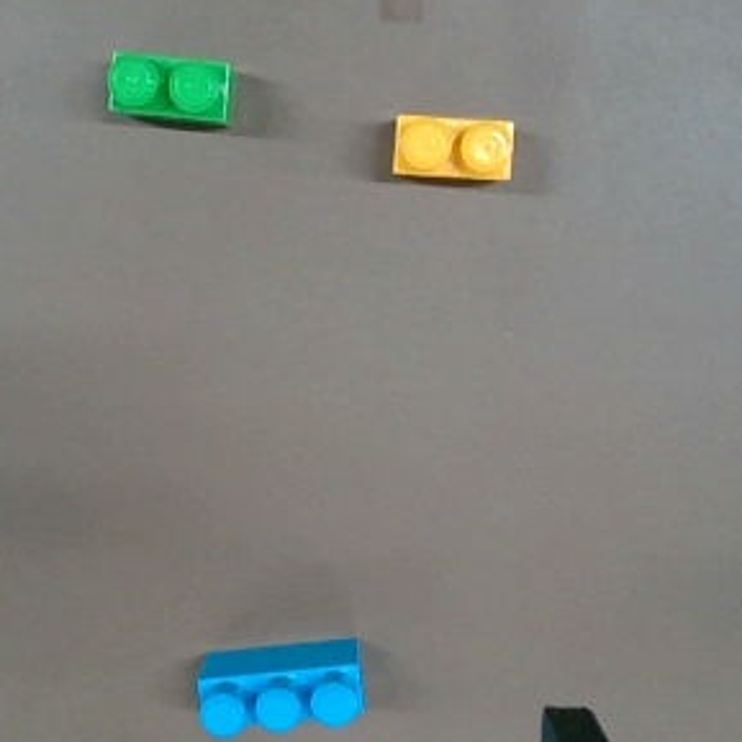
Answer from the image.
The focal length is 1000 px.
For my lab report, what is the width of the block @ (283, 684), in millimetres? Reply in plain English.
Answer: The true width of the block @ (283, 684) is 52 millimetres.
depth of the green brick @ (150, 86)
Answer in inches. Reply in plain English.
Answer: From where the picture was taken, the green brick @ (150, 86) is about 20 inches away.
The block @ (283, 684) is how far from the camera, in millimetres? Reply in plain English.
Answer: The depth of the block @ (283, 684) is 571 millimetres.
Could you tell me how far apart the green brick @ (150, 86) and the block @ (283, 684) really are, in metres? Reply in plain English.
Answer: In the real scene, the green brick @ (150, 86) and the block @ (283, 684) are separated by 0.34 metres, point to point.
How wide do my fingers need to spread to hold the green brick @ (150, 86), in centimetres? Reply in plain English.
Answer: The true width of the green brick @ (150, 86) is 3 centimetres.
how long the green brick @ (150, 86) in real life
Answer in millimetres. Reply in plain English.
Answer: Along its longest axis, the green brick @ (150, 86) measures 64 millimetres.
